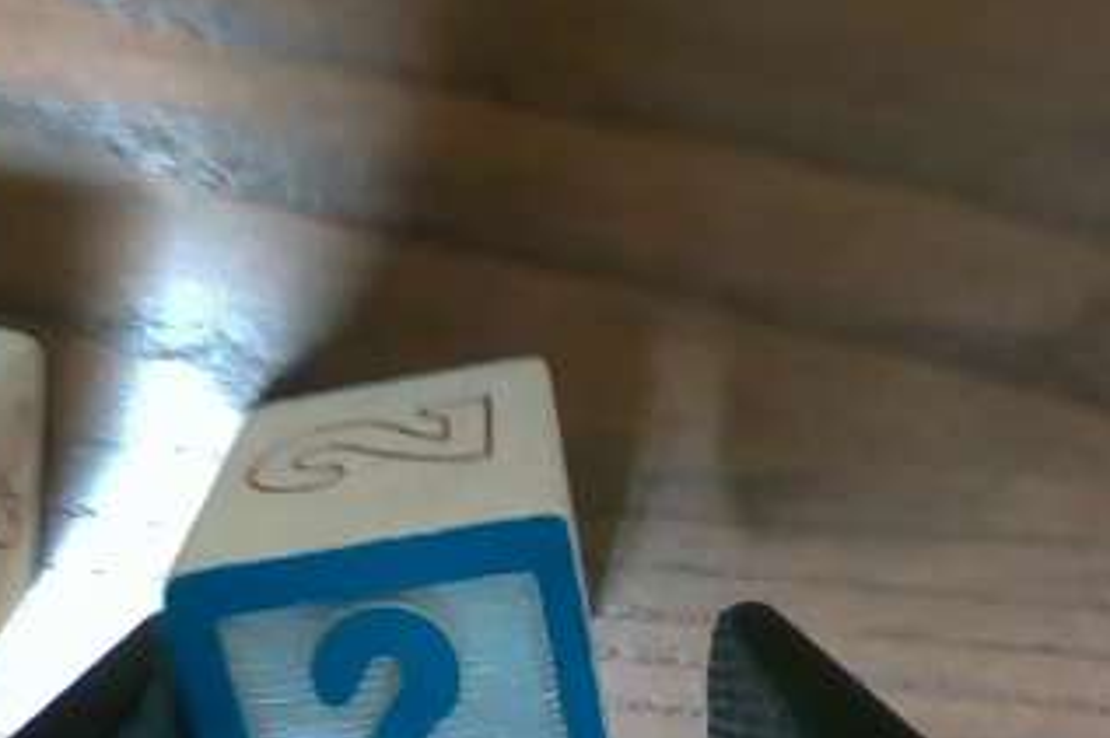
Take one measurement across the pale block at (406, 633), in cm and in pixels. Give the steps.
Actual size ≈ 2.9 cm
Opposite edges: (181, 670), (582, 605)
Apparent size = √((582 - 181)² + (670 - 605)²) = 406 px
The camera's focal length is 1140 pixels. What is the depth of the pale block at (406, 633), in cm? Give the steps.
Depth = focal length · actual size / apparent size = 1140 · 2.9 / 406 = 8.1 cm
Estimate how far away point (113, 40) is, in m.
0.100
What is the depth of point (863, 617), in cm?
11.2
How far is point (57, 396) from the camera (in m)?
0.109
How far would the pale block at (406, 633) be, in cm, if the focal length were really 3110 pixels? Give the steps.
Depth = focal length · actual size / apparent size = 3110 · 2.9 / 406 = 22.2 cm
